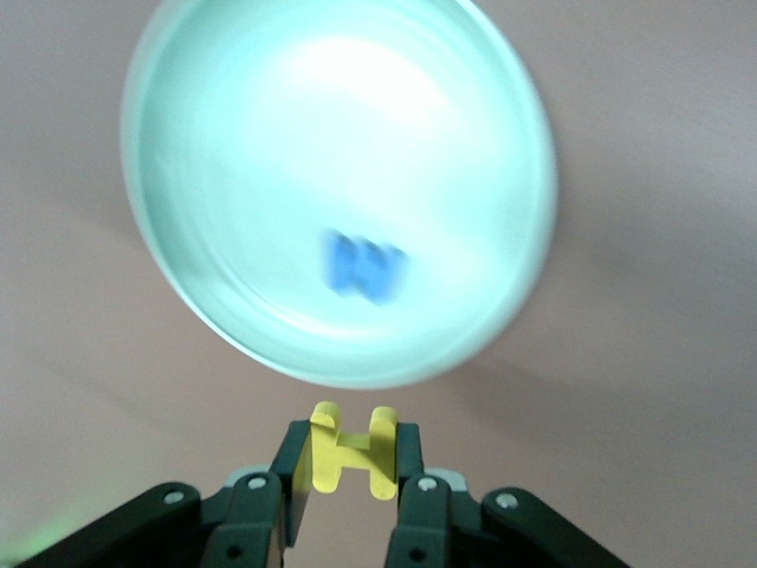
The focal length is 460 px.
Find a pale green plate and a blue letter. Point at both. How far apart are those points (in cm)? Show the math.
Pale green plate: pixel (213, 296), depth ≈ 25.8 cm
Blue letter: pixel (364, 265), depth ≈ 23.6 cm
Gap in the image plane ≈ 8.8 cm
Depth gap = 25.8 - 23.6 = 2.2 cm
Distance = √(gap in the image plane² + depth gap²) = √(8.8² + 2.2²) = 9.1 cm
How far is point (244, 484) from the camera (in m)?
0.117
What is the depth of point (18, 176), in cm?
27.4
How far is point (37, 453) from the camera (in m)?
0.380
